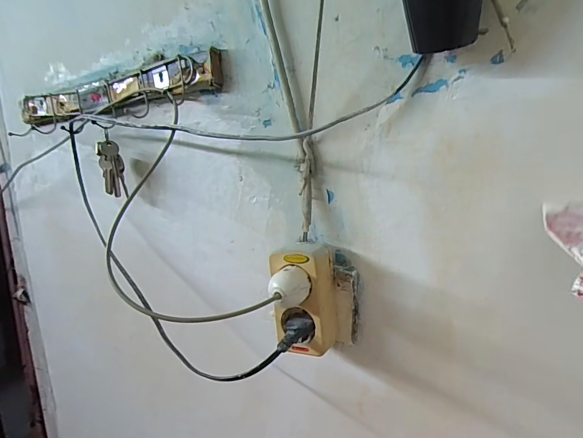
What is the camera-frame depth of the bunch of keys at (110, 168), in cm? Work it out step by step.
Edge pixels: (105, 140), (119, 197)
True size across the view ≈ 8.3 cm
Size in the image = √((119 - 105)² + (197 - 140)²) = 59 px
Focal length ≈ 370 px
Depth = focal length · true size / size in the image = 370 · 8.3 / 59 = 52.1 cm
